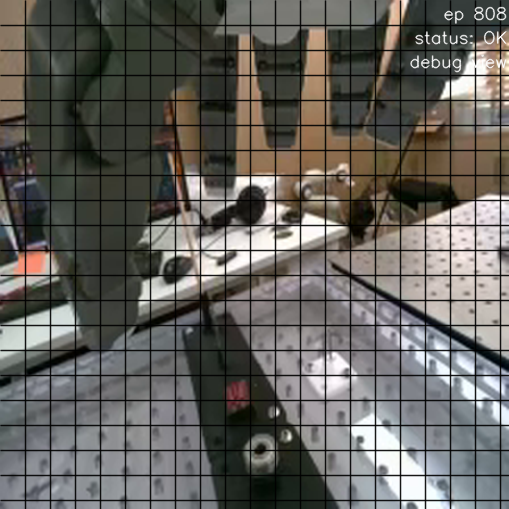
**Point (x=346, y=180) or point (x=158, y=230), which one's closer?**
point (x=158, y=230)

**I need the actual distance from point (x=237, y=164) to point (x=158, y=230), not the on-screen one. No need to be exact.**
5ft

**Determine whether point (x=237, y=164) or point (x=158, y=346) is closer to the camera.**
point (x=158, y=346)

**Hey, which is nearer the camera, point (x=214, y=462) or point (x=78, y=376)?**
point (x=214, y=462)

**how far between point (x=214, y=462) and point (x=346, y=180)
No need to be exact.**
9ft

